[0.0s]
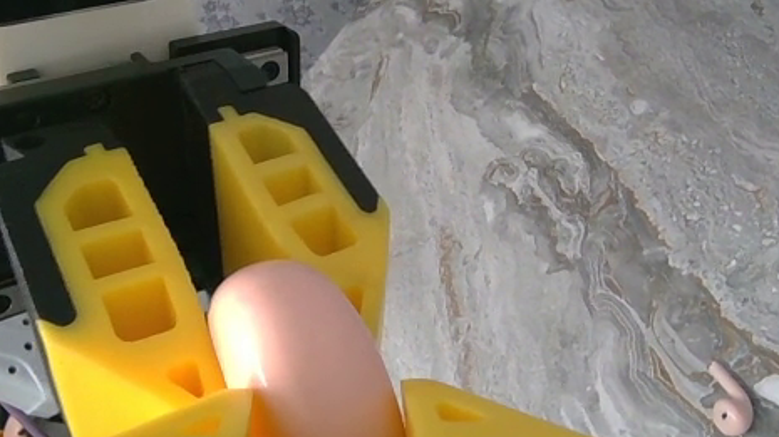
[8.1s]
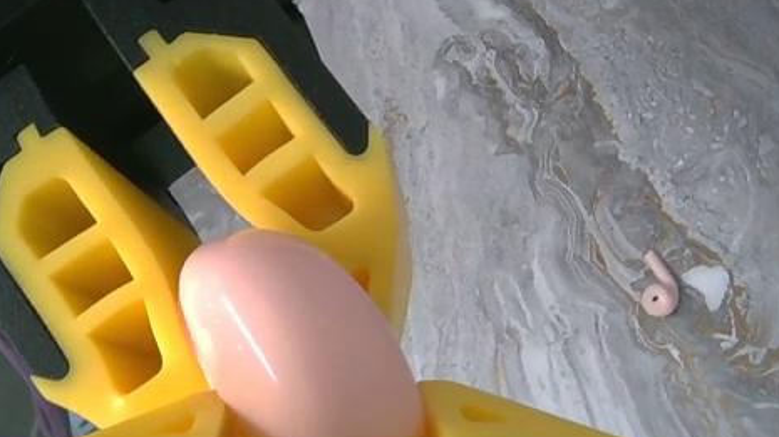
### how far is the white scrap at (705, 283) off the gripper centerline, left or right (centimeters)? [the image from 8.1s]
18.4 right

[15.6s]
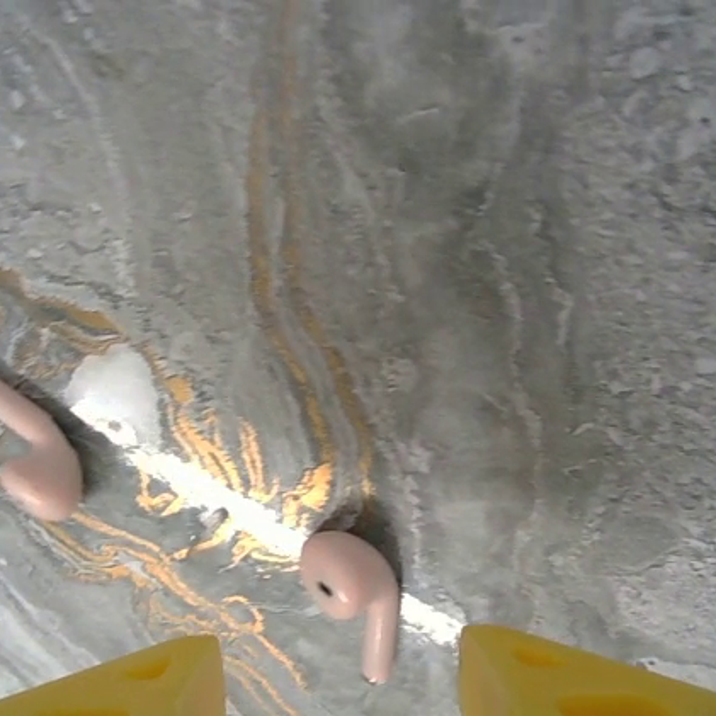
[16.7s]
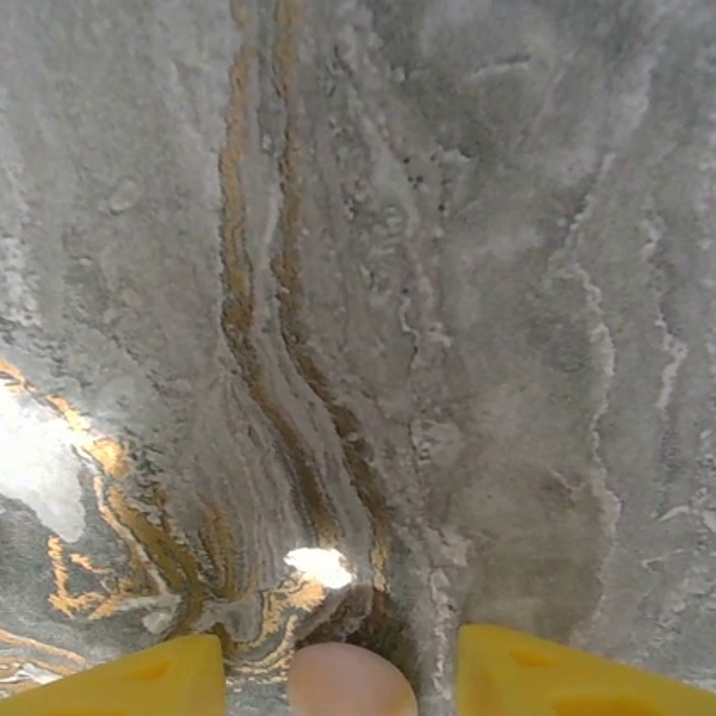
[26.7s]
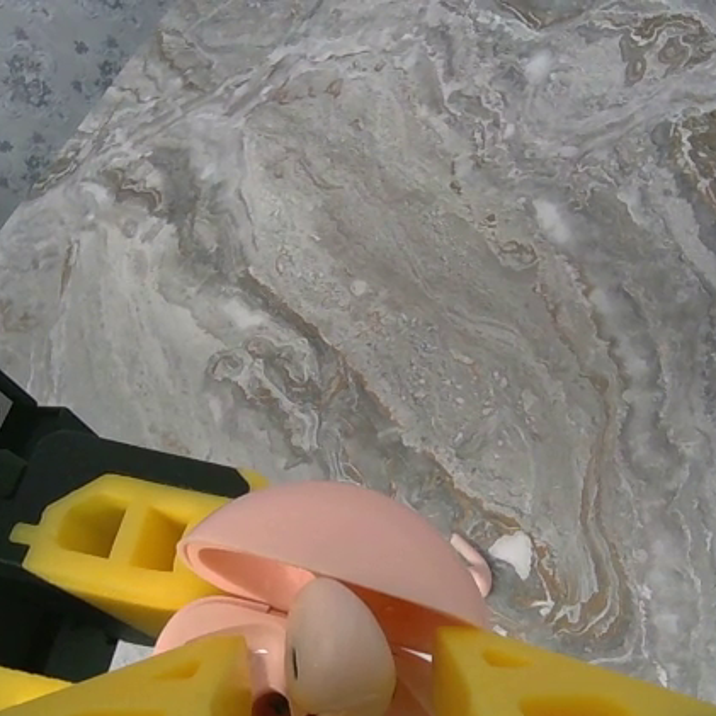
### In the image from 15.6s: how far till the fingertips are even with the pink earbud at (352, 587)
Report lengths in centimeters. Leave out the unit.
2.2

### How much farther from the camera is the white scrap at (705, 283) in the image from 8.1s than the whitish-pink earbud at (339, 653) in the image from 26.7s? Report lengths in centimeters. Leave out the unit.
23.0

